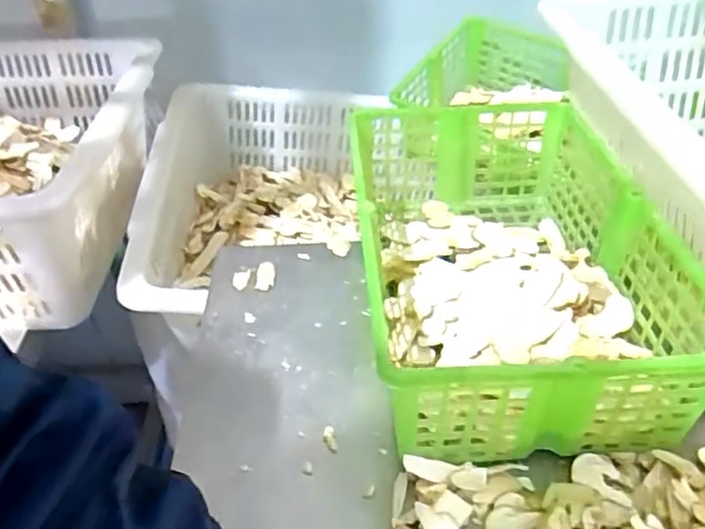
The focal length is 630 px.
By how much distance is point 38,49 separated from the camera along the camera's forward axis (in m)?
0.775

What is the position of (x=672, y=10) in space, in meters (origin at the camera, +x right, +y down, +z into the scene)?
(0.292, -0.231, 0.568)

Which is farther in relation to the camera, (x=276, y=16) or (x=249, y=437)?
(x=276, y=16)

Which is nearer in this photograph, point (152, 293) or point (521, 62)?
point (152, 293)

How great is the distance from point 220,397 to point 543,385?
0.730ft

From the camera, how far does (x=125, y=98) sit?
2.117 ft

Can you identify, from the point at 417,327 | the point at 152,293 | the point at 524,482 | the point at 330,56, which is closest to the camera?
the point at 524,482

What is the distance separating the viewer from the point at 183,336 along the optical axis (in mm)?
695

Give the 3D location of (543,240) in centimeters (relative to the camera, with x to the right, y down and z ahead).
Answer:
(17.4, -2.2, 57.3)

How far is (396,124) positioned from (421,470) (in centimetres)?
32.7

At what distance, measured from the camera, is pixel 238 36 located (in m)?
0.861

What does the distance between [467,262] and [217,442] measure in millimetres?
240

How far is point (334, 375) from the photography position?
0.465 meters

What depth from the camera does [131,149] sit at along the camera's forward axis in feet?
2.548

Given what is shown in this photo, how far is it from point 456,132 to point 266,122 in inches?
13.92

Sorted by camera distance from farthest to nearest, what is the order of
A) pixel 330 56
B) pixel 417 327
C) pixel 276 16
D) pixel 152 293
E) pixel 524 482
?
pixel 330 56 → pixel 276 16 → pixel 152 293 → pixel 417 327 → pixel 524 482

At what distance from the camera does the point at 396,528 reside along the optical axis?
370 mm

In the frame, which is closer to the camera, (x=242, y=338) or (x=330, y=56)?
(x=242, y=338)

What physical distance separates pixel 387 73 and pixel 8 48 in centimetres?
50.6

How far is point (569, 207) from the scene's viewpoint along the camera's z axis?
573 millimetres

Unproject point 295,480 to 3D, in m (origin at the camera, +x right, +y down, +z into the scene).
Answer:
(-0.036, 0.137, 0.403)

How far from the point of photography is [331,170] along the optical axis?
3.061ft

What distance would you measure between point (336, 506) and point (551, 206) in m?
0.365
